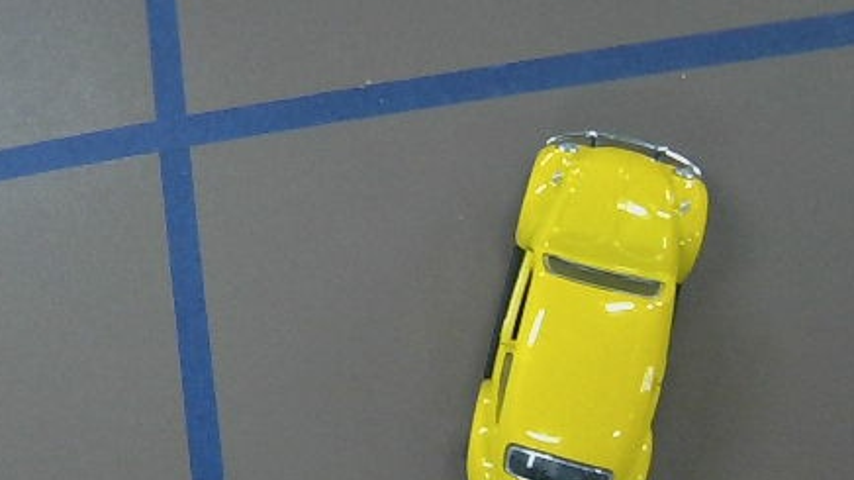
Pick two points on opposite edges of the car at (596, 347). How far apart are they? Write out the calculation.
Real span ≈ 4.3 cm
Opposite edges: (499, 325), (665, 363)
Apparent span = √((665 - 499)² + (363 - 325)²) = 170 px
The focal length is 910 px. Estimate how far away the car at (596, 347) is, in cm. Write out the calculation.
Depth = focal length × real span / apparent span = 910 × 4.3 / 170 = 23.0 cm
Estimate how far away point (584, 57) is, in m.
0.267
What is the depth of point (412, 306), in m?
0.266
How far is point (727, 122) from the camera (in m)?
0.259
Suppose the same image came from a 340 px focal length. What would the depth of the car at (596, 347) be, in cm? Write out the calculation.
Depth = focal length × real span / apparent span = 340 × 4.3 / 170 = 8.6 cm
